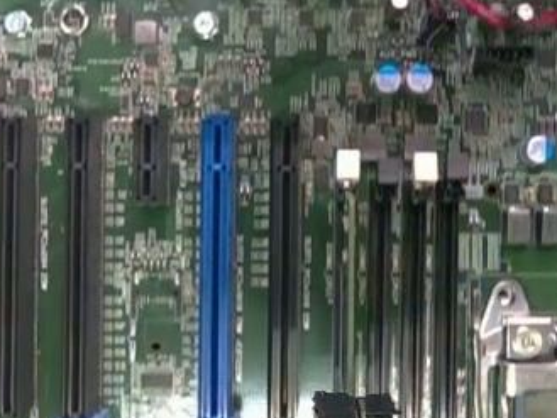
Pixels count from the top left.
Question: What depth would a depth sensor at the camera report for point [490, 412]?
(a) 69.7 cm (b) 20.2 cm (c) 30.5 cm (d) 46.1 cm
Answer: b

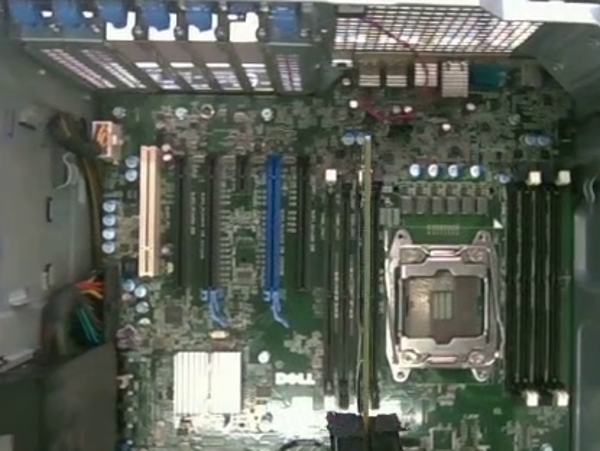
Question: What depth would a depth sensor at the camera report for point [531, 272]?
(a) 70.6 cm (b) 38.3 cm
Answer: b

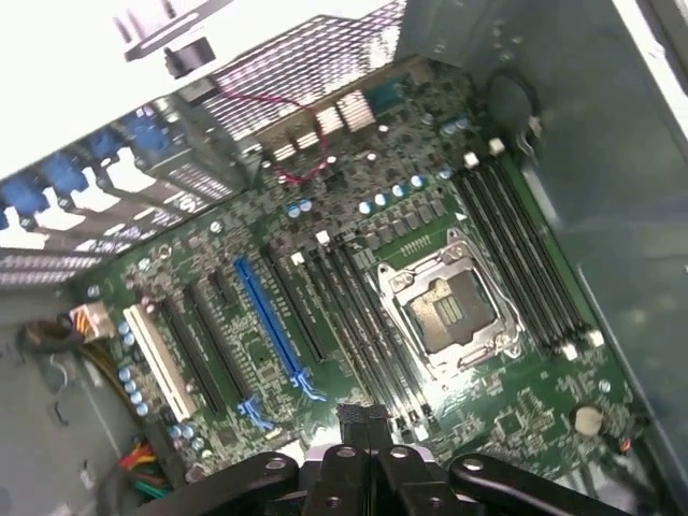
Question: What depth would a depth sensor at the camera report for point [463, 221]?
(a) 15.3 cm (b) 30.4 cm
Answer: b

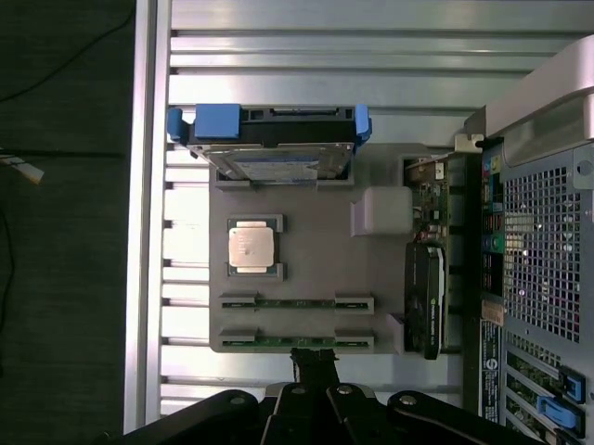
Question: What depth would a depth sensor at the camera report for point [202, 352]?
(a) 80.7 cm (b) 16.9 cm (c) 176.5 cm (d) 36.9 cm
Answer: d

